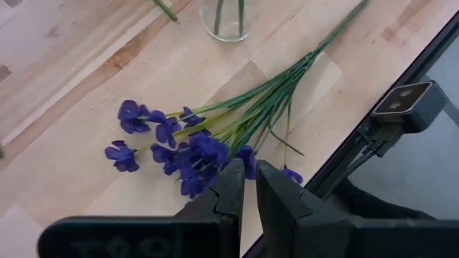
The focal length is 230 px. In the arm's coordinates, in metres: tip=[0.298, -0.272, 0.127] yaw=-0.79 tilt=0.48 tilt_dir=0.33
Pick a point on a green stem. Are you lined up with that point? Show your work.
Green stem: at (171, 13)
Spot straight below the gripper: (214, 160)
Error right in the image ≈ -0.044 m
Error up in the image ≈ 0.146 m
Image right, in the arm's axes = (cos(yaw), sin(yaw)) = (cos(-0.79), sin(-0.79)) = (0.704, -0.710)
Image up, in the arm's axes = (-sin(yaw), cos(yaw)) = (0.710, 0.704)
Move = error right × image right + error up × image up = -0.044 × (0.704, -0.710) + 0.146 × (0.710, 0.704) = (0.073, 0.134) m
Target = tip + move = (0.298, -0.272) + (0.073, 0.134) = (0.371, -0.138) m
Distance to move = √(0.073² + 0.134²) = 0.153 m
Lined up (within 0.02 m)? 0.153 ≥ 0.02, so no
